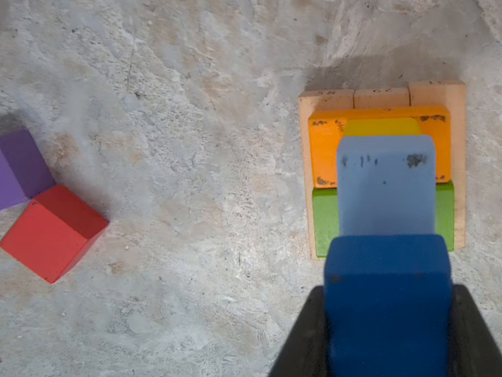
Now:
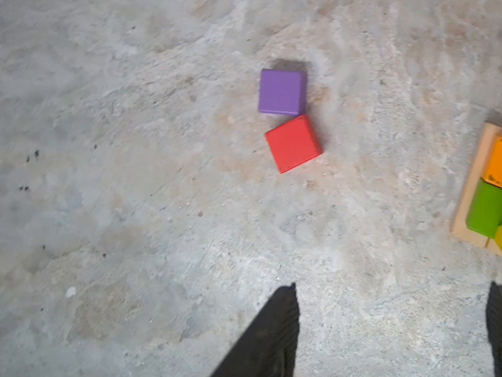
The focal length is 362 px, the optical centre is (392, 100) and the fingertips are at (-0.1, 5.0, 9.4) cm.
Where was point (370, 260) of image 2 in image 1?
[237, 318]
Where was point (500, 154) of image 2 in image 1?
[319, 144]
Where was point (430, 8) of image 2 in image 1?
out of view
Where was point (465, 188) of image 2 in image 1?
[306, 195]
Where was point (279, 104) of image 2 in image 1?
out of view
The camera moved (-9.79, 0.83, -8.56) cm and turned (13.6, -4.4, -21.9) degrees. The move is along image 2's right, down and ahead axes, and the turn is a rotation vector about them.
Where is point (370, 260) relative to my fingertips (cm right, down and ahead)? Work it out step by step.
Same point in image 1: (237, 318)
Lens distortion: small
With the camera's turn undone = (237, 318) rotated by (-13.6, 4.4, 21.9) degrees = (151, 357)
Disparity in x = 151 - 370 = -219 px
Pixels from centre = 151 - 392 = -241 px
Depth = (focal length * move right - pixels from centre * move ahead) / disparity = (362 * (-9.79) - (-241) * (-8.56)) / (-219) = (-3543.98 - 2062.96) / (-219) = -5606.94 / (-219) = 25.6 cm
Right of the camera ~ -1.5 cm
Down from the camera ~ 10.5 cm
Offset = (right, down, depth) - fingertips = (-1.5, 10.5, 25.6) - (-0.1, 5.0, 9.4) = (-1.4, 5.5, 16.2) cm
Between the fingers? no
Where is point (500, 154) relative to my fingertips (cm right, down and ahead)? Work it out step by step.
Same point in image 1: (319, 144)
Lens distortion: small
With the camera's turn undone = (319, 144) rotated by (-13.6, 4.4, 21.9) degrees = (316, 205)
Disparity in x = 316 - 500 = -184 px
Pixels from centre = 316 - 392 = -76 px
Depth = (focal length * move right - pixels from centre * move ahead) / disparity = (362 * (-9.79) - (-76) * (-8.56)) / (-184) = (-3543.98 - 650.56) / (-184) = -4194.54 / (-184) = 22.8 cm
Right of the camera ~ 6.8 cm
Down from the camera ~ 3.2 cm
Offset = (right, down, depth) - fingertips = (6.8, 3.2, 22.8) - (-0.1, 5.0, 9.4) = (6.9, -1.8, 13.4) cm
Between the fingers? no
